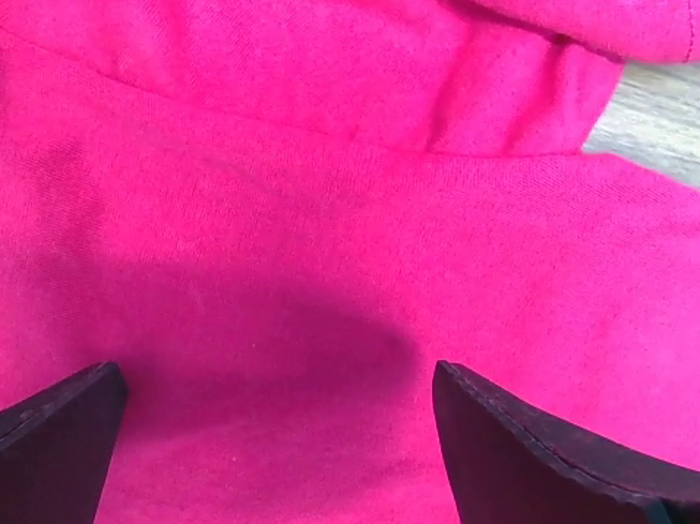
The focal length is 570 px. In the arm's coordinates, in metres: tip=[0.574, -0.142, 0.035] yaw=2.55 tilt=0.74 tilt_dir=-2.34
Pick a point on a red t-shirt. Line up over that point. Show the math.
Red t-shirt: pixel (274, 182)
Spot straight below the gripper: (274, 367)
Gap right in the image: about 0.000 m
Gap up in the image: about 0.049 m
Image right, in the arm's axes = (cos(yaw), sin(yaw)) = (cos(2.55), sin(2.55)) = (-0.830, 0.558)
Image up, in the arm's axes = (-sin(yaw), cos(yaw)) = (-0.558, -0.830)
Move = gap right * image right + gap up * image up = 0.000 * (-0.830, 0.558) + 0.049 * (-0.558, -0.830) = (-0.027, -0.041) m
New position = tip + move = (0.574, -0.142) + (-0.027, -0.041) = (0.547, -0.183) m
Distance to move = sqrt((-0.027)^2 + (-0.041)^2) = 0.049 m
Lined up already (within 0.02 m)? 0.049 >= 0.02, so no
